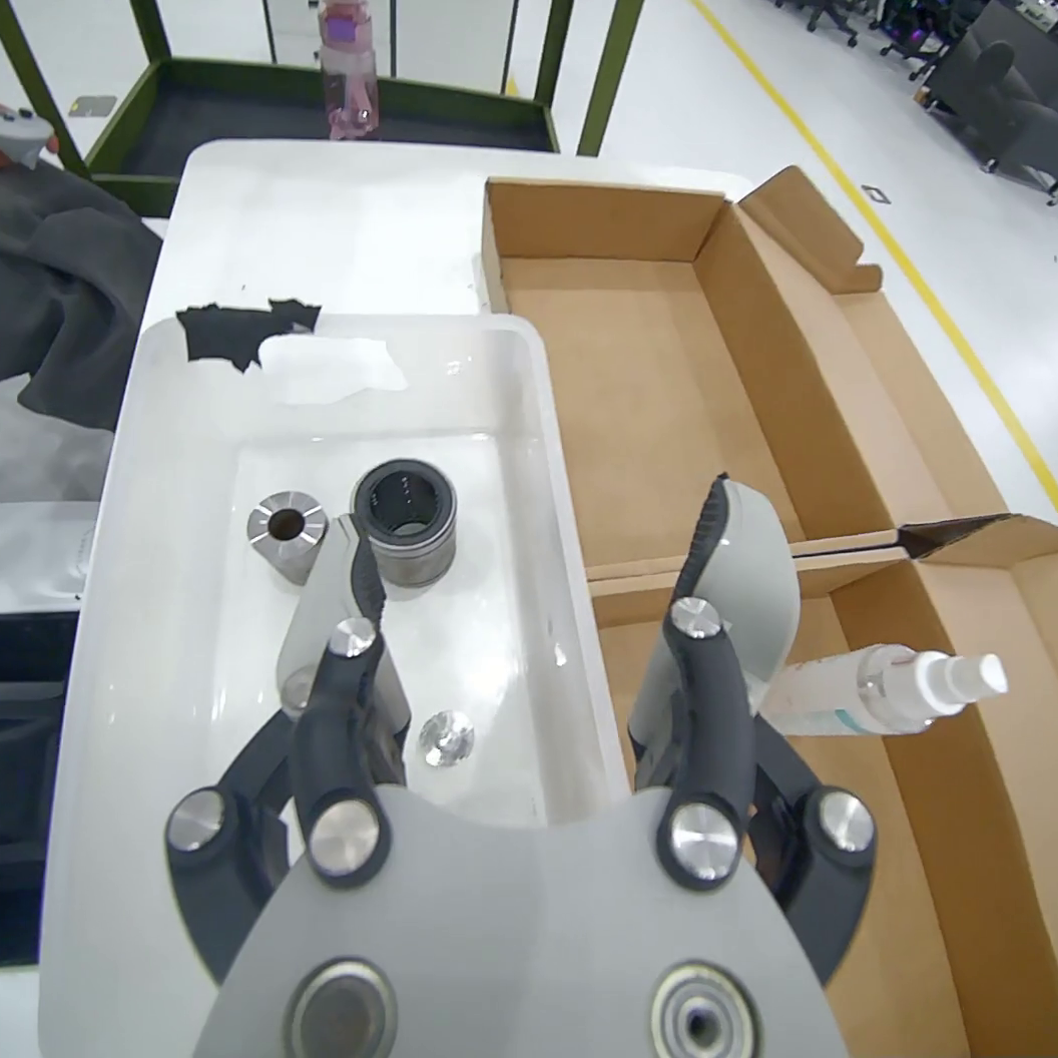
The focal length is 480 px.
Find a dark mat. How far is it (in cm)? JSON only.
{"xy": [251, 119], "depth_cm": 73.0}
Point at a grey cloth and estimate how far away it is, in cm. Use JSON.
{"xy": [40, 272], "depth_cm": 40.6}
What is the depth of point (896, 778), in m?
0.284
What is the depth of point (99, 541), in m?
0.187
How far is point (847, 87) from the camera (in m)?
2.531
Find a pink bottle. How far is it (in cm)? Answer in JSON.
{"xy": [346, 69], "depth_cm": 61.4}
